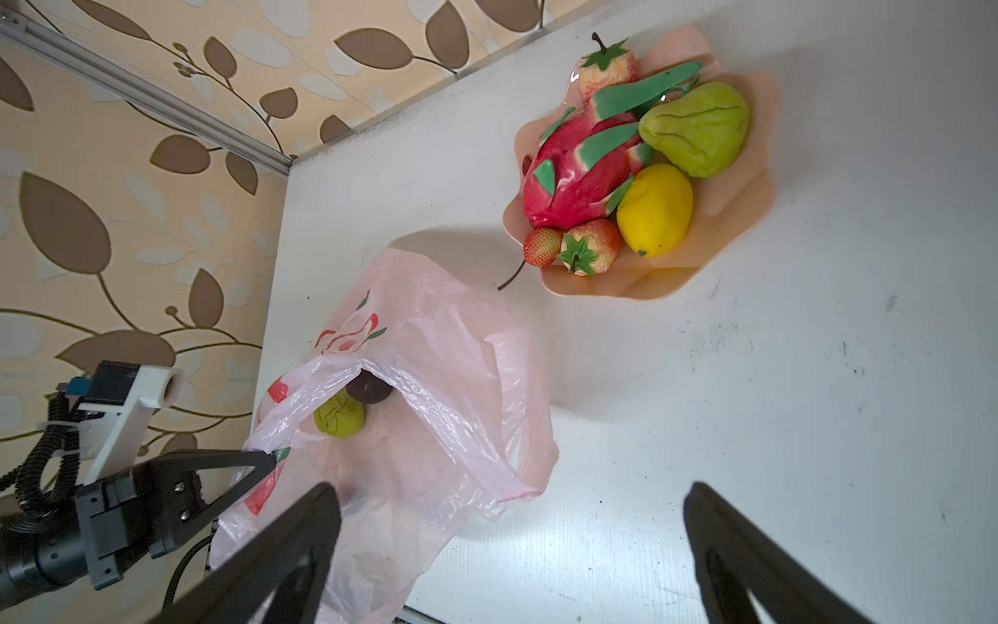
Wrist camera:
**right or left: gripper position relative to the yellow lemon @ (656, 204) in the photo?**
left

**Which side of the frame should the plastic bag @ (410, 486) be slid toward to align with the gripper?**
right

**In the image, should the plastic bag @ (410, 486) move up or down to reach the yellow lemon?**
up

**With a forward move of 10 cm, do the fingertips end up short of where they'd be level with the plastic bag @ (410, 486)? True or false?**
true

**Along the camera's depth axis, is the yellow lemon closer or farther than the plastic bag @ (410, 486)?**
closer

